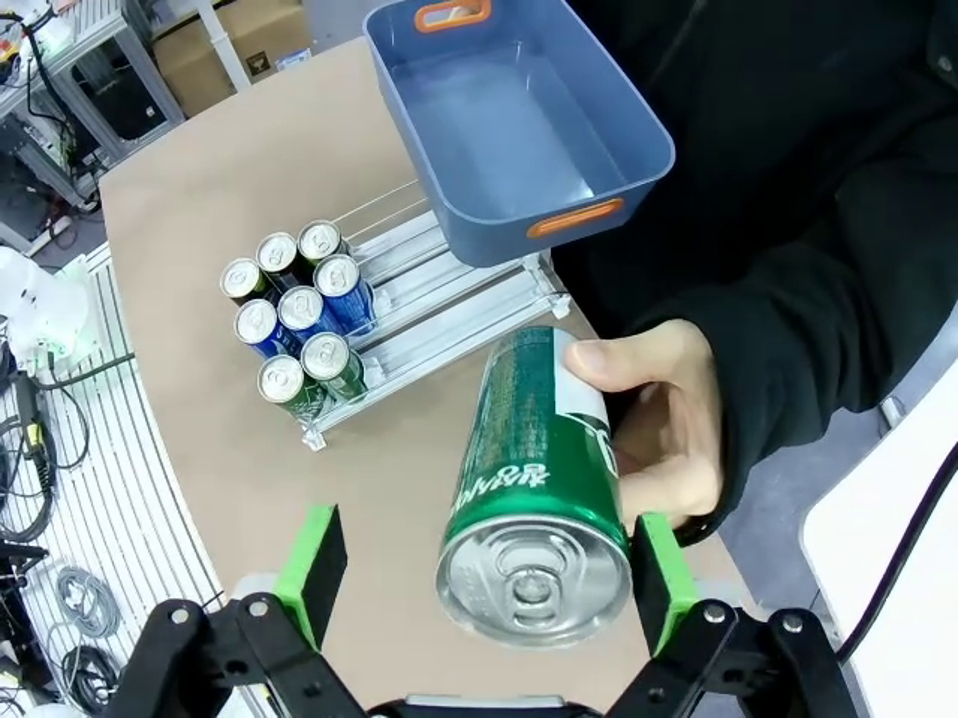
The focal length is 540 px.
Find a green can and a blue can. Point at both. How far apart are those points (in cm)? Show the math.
Green can: at (285, 385), depth ≈ 53.8 cm
Blue can: at (258, 328), depth ≈ 55.4 cm
Offset in the image plane ≈ 7.3 cm
Depth offset = 55.4 − 53.8 = 1.6 cm
Straight-line distance = √(offset in the image plane² + depth offset²) = √(7.3² + 1.6²) = 7.5 cm
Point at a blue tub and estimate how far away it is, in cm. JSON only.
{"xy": [536, 148], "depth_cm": 49.3}
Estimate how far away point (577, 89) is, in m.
0.485
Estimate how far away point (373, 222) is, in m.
0.747
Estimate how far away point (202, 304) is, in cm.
71.7
